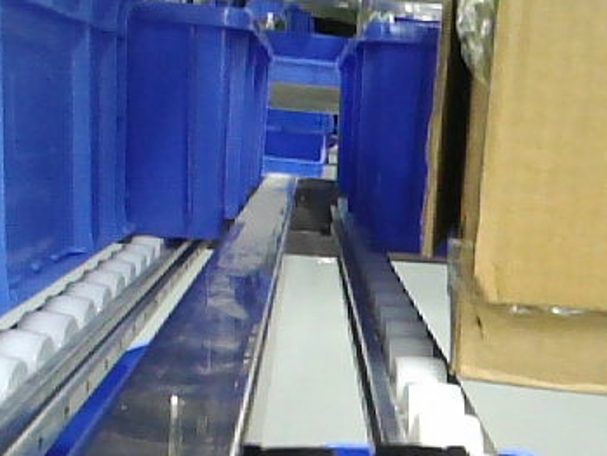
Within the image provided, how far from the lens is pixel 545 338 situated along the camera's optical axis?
12.83 inches

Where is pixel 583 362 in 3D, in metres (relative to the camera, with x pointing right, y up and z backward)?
(0.108, -0.052, -0.325)

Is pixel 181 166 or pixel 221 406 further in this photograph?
pixel 181 166

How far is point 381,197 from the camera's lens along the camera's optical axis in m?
0.63

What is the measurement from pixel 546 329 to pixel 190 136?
348 mm

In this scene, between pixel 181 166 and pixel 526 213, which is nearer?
pixel 526 213

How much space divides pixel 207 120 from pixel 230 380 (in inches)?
14.70

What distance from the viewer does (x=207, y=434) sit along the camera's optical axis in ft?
0.74

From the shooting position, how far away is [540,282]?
315 mm

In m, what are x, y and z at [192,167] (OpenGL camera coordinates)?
(-0.078, 0.042, -0.615)

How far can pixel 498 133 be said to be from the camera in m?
0.31

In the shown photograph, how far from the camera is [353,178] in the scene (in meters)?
0.71

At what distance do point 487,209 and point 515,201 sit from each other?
0.035 ft

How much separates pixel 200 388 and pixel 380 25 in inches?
15.59

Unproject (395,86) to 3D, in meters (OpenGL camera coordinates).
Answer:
(0.065, 0.100, -0.608)

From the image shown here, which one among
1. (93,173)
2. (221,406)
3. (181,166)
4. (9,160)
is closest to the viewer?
(221,406)

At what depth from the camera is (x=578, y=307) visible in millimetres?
314

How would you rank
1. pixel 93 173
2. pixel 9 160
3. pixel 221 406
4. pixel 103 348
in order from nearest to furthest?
pixel 221 406 < pixel 9 160 < pixel 103 348 < pixel 93 173

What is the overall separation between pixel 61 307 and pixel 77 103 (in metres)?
0.11

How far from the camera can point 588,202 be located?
310 mm

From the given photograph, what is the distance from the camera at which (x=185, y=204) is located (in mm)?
621

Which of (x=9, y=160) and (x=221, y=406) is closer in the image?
(x=221, y=406)

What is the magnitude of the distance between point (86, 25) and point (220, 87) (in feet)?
0.54
